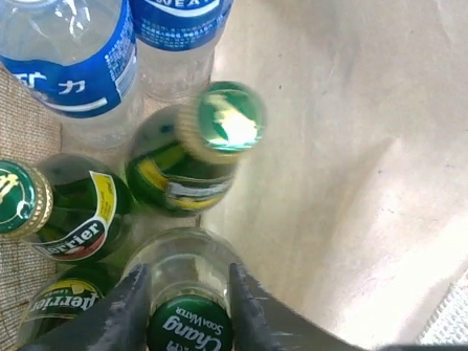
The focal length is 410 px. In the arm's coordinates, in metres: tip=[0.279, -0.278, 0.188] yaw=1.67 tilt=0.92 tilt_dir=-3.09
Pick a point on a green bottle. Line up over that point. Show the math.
Green bottle: pixel (66, 205)
Spot straight below the gripper: (188, 273)
Error right in the picture: about -0.053 m
Error up in the picture: about 0.027 m
Picture right, in the arm's axes = (cos(yaw), sin(yaw)) = (cos(1.67), sin(1.67)) = (-0.099, 0.995)
Picture up, in the arm's axes = (-sin(yaw), cos(yaw)) = (-0.995, -0.099)
Move = error right * picture right + error up * picture up = -0.053 * (-0.099, 0.995) + 0.027 * (-0.995, -0.099) = (-0.022, -0.055) m
Goal = tip + move = (0.279, -0.278) + (-0.022, -0.055) = (0.257, -0.333) m
Distance to move = sqrt((-0.022)^2 + (-0.055)^2) = 0.059 m
Already lined up (within 0.02 m)? 0.059 >= 0.02, so no
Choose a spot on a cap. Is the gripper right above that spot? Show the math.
Cap: pixel (188, 334)
Spot straight below the gripper: (188, 273)
Error right in the picture: about -0.001 m
Error up in the picture: about -0.017 m
Picture right, in the arm's axes = (cos(yaw), sin(yaw)) = (cos(1.67), sin(1.67)) = (-0.099, 0.995)
Picture up, in the arm's axes = (-sin(yaw), cos(yaw)) = (-0.995, -0.099)
Move = error right * picture right + error up * picture up = -0.001 * (-0.099, 0.995) + (-0.017) * (-0.995, -0.099) = (0.017, 0.001) m
Goal = tip + move = (0.279, -0.278) + (0.017, 0.001) = (0.296, -0.277) m
Distance to move = sqrt(0.017^2 + 0.001^2) = 0.017 m
Lined up (within 0.02 m)? 0.017 < 0.02, so yes
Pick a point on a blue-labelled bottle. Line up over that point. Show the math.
Blue-labelled bottle: pixel (59, 28)
Spot straight below the gripper: (188, 273)
Error right in the picture: about -0.047 m
Error up in the picture: about 0.090 m
Picture right, in the arm's axes = (cos(yaw), sin(yaw)) = (cos(1.67), sin(1.67)) = (-0.099, 0.995)
Picture up, in the arm's axes = (-sin(yaw), cos(yaw)) = (-0.995, -0.099)
Move = error right * picture right + error up * picture up = -0.047 * (-0.099, 0.995) + 0.090 * (-0.995, -0.099) = (-0.085, -0.056) m
Goal = tip + move = (0.279, -0.278) + (-0.085, -0.056) = (0.194, -0.334) m
Distance to move = sqrt((-0.085)^2 + (-0.056)^2) = 0.102 m
Already lined up (within 0.02 m)? 0.102 >= 0.02, so no
